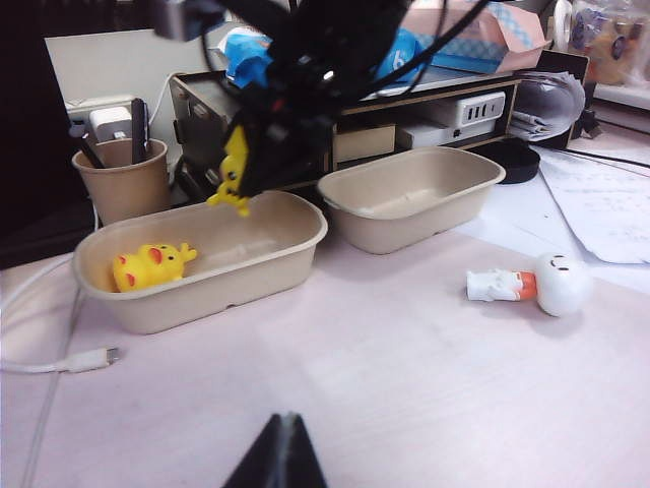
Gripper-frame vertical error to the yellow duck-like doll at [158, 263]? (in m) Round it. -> The gripper should go 0.11 m down.
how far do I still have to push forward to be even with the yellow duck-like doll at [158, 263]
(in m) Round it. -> 0.24 m forward.
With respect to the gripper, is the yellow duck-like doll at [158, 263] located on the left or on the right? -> Left for the yellow duck-like doll at [158, 263].
